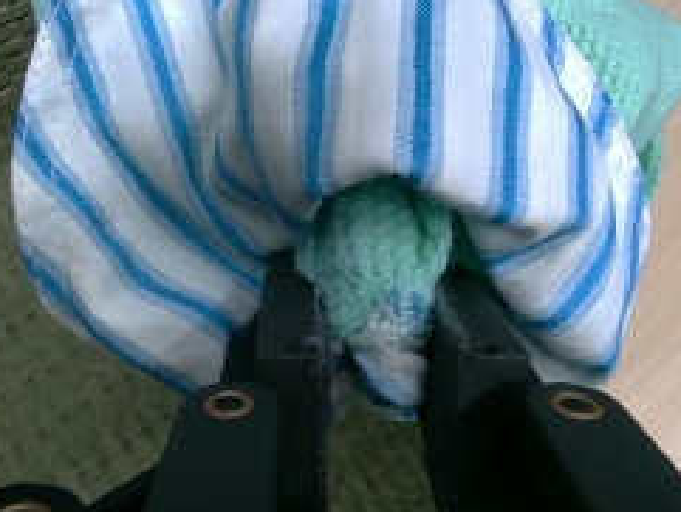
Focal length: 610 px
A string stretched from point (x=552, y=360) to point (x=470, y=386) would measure 0.029 meters.
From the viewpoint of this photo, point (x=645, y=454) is 0.064 meters away.
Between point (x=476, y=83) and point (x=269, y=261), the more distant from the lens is point (x=269, y=261).
